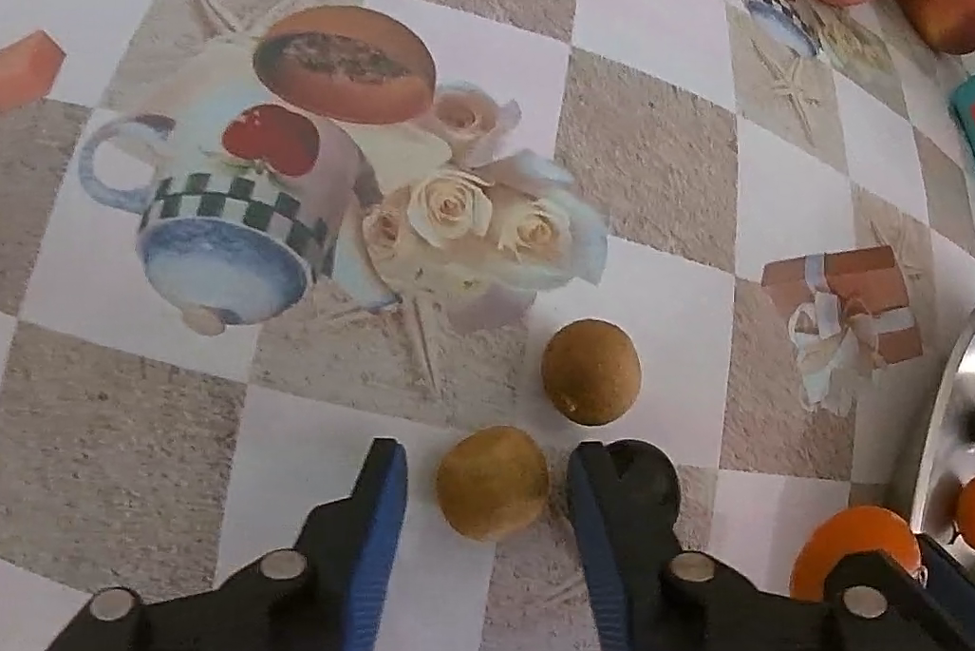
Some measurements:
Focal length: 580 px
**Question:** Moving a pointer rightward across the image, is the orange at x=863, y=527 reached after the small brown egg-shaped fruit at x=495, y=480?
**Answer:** Yes.

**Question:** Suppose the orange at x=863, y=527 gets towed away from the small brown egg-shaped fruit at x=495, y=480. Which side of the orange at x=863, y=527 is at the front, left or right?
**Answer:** Right.

